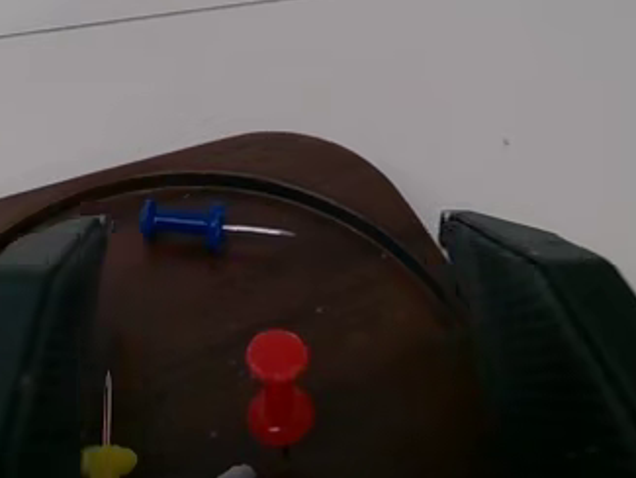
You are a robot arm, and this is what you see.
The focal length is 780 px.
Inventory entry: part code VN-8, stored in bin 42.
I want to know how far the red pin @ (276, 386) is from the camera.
~12.6cm
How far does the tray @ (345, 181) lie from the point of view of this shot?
~17.5cm
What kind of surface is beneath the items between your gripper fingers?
A dark brown board or tray with a curved groove.
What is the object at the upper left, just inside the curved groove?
It is a blue push pin lying on its side.
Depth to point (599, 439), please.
~7.0cm
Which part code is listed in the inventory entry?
The part code listed is VN-8.
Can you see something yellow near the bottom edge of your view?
Yes, at the lower left.
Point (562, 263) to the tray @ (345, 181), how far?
~9.7cm
